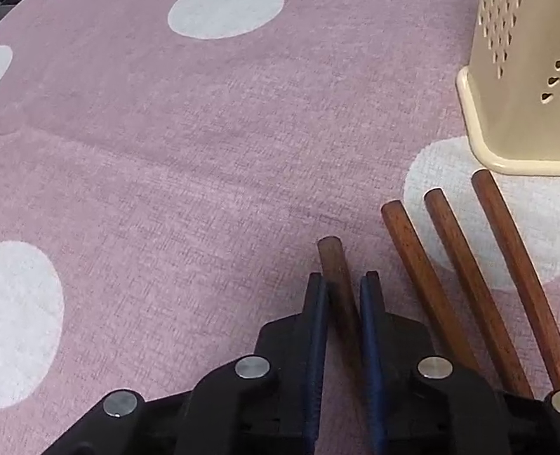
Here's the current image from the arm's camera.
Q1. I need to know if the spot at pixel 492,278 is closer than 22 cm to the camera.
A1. Yep.

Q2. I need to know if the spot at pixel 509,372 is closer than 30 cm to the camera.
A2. Yep.

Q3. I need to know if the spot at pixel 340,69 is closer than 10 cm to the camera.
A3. Nope.

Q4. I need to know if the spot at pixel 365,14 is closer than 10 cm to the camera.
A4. Nope.

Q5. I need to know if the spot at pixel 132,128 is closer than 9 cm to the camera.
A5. Nope.

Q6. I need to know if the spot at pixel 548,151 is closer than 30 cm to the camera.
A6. Yep.

